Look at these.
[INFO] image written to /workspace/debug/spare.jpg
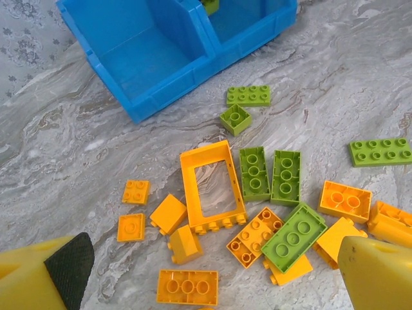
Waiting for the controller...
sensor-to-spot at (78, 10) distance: 42.5 cm
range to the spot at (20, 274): 6.3 cm
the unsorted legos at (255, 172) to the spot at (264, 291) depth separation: 5.1 cm
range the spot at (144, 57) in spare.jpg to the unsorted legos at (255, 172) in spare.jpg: 31.5 cm
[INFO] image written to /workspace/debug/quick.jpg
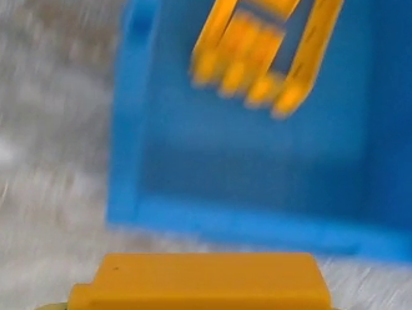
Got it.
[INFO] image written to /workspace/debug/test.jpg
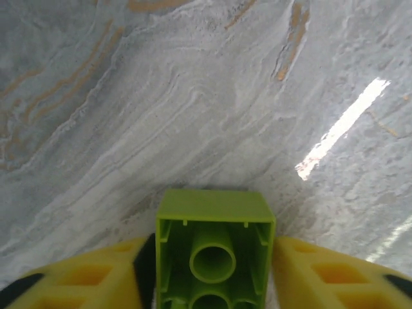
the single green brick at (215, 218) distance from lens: 7.0 cm
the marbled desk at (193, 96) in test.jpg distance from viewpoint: 8.1 cm
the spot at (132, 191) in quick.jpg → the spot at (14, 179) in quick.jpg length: 10.0 cm
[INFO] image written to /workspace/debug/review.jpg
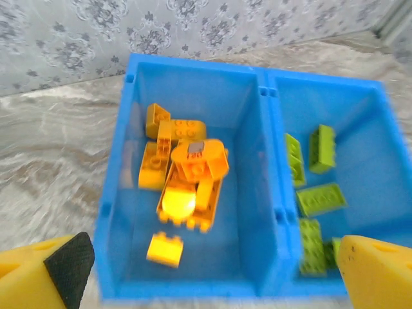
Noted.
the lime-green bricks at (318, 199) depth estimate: 33.7 cm
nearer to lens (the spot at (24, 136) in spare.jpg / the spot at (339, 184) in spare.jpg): the spot at (339, 184) in spare.jpg
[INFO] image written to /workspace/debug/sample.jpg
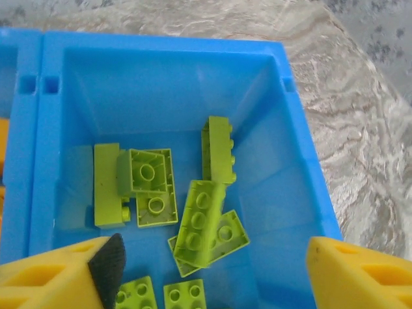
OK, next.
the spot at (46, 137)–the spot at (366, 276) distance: 13.7 cm
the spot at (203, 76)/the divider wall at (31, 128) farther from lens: the spot at (203, 76)
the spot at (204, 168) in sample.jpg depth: 24.5 cm
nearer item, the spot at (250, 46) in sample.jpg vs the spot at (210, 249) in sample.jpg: the spot at (250, 46) in sample.jpg
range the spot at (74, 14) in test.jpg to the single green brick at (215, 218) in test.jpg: 7.3 cm
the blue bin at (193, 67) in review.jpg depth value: 27.5 cm
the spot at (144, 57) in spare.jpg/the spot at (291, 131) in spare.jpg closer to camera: the spot at (291, 131) in spare.jpg
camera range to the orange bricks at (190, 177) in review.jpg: 29.2 cm
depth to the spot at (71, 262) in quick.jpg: 25.6 cm
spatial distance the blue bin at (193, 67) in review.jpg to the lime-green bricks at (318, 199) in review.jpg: 23.4 cm
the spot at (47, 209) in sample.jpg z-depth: 11.3 cm
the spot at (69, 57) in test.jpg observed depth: 7.7 cm
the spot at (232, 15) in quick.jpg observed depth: 29.0 cm
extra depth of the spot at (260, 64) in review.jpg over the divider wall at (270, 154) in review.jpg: 21.3 cm
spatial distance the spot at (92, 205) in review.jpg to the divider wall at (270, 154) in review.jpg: 21.8 cm
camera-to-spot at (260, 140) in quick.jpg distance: 28.1 cm
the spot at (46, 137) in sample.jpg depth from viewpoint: 12.4 cm
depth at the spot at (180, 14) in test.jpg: 7.5 cm
